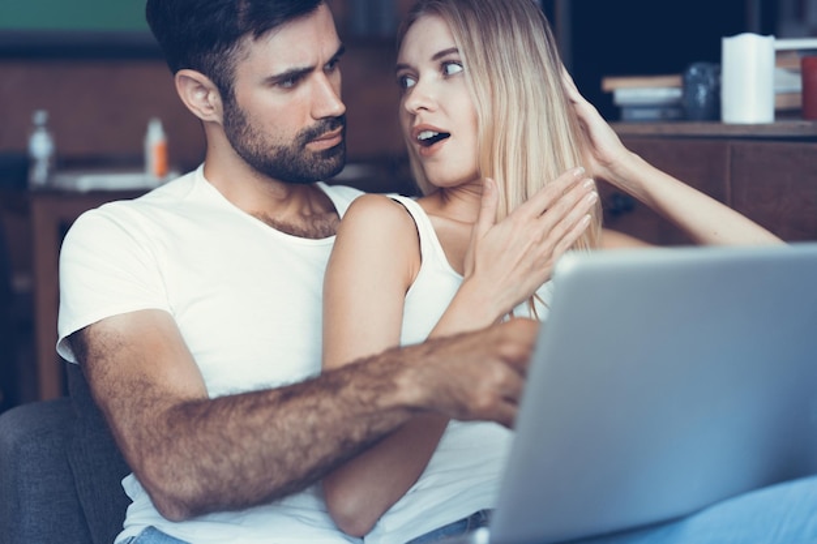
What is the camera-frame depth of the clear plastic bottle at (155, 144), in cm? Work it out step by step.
Edge pixels: (155, 117), (157, 179)
Physical size parallel to the image plane ≈ 15.8 cm
Apparent size = √((157 - 155)² + (179 - 117)²) = 62 px
Focal length ≈ 1750 px
Distance = focal length · physical size / apparent size = 1750 · 15.8 / 62 = 446.0 cm
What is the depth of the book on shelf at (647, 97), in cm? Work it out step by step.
Edge pixels: (612, 96), (682, 96)
Physical size parallel to the image plane ≈ 11.9 cm
Apparent size = 682 - 612 = 70 px
Distance = focal length · physical size / apparent size = 1750 · 11.9 / 70 = 297.5 cm
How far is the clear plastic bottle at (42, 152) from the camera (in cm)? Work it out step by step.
Edge pixels: (41, 109), (41, 186)
Physical size parallel to the image plane ≈ 20.1 cm
Apparent size = 186 - 109 = 77 px
Distance = focal length · physical size / apparent size = 1750 · 20.1 / 77 = 456.8 cm
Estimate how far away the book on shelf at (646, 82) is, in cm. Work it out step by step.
Edge pixels: (601, 84), (682, 82)
Physical size parallel to the image plane ≈ 14.1 cm
Apparent size = √((682 - 601)² + (84 - 82)²) = 81 px
Distance = focal length · physical size / apparent size = 1750 · 14.1 / 81 = 304.6 cm
